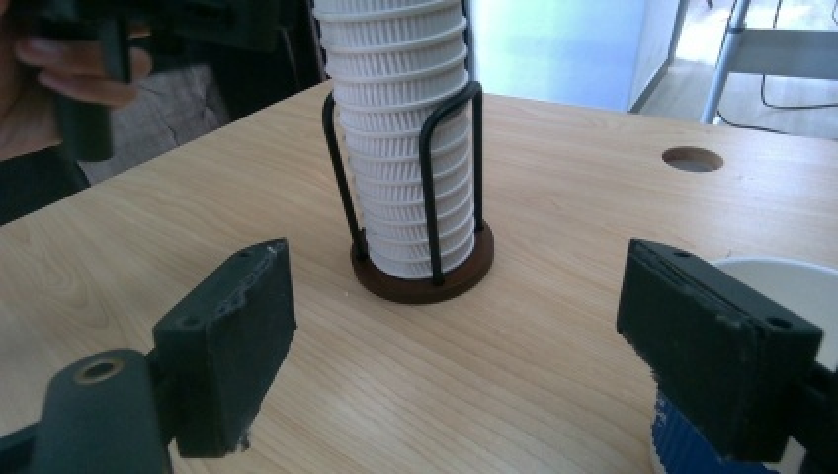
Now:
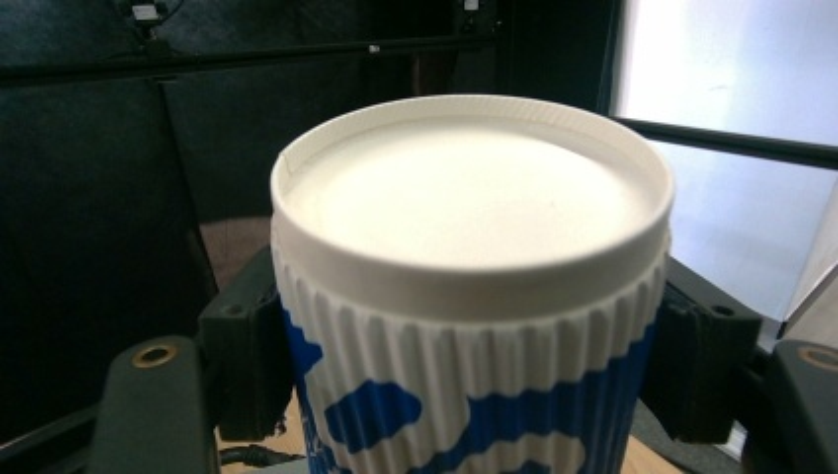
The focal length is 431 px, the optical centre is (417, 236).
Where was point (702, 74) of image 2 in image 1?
out of view
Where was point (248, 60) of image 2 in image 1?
out of view
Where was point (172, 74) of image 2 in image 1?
out of view
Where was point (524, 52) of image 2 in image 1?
out of view
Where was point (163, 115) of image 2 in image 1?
out of view
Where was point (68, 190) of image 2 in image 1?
out of view
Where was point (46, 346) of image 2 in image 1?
out of view
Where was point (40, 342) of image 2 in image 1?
out of view
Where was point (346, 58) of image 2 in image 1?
out of view
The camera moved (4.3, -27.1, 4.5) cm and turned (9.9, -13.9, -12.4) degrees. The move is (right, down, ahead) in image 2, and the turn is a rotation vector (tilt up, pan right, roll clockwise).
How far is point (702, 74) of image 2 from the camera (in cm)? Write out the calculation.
In image 1: out of view, so can't triangulate
Estimated depth ≈ 138.3 cm
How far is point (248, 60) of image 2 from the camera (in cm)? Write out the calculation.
In image 1: out of view, so can't triangulate
Estimated depth ≈ 101.4 cm
